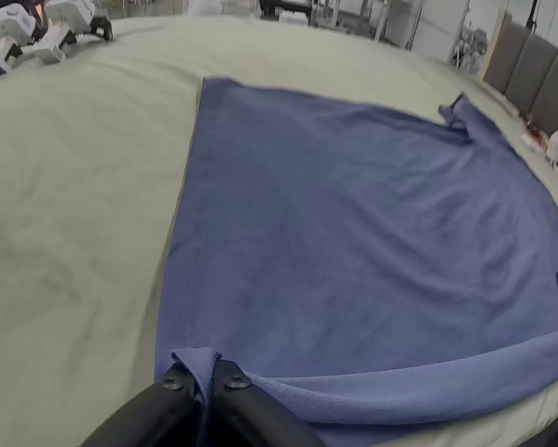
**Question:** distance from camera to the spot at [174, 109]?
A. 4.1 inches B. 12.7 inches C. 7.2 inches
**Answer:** B

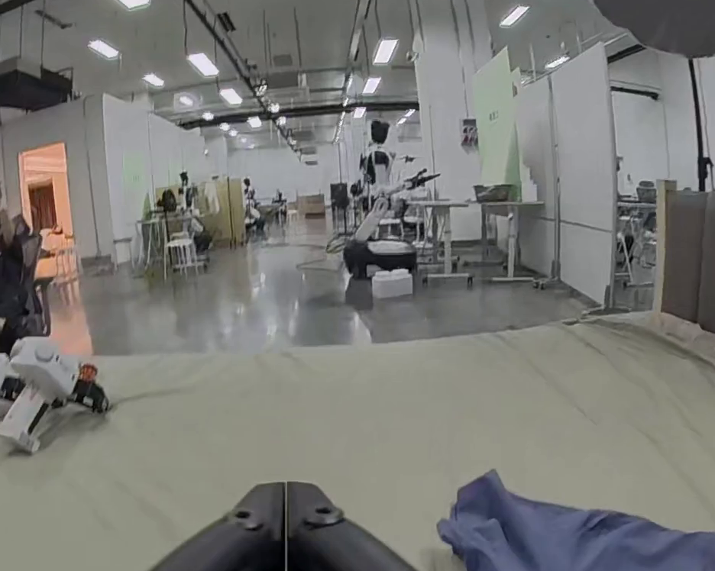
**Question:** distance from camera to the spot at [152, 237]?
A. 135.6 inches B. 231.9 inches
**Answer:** B

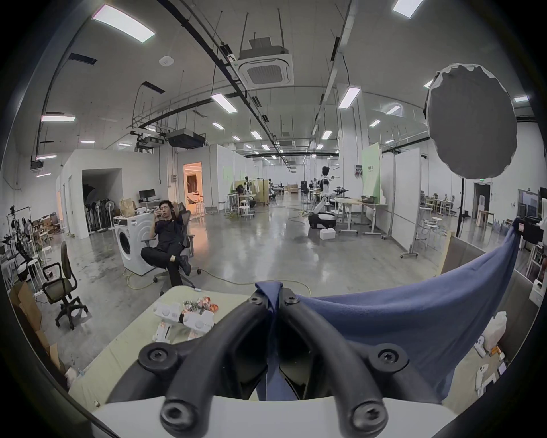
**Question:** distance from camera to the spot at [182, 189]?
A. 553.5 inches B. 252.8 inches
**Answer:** B

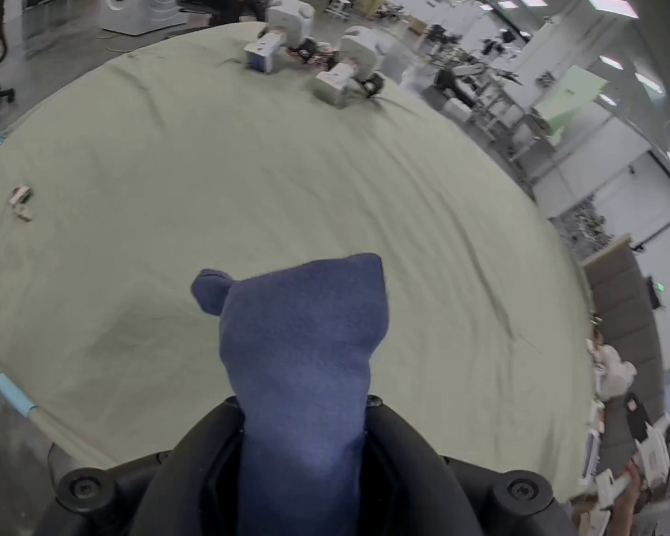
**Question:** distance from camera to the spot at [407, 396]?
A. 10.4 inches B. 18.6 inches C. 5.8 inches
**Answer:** A

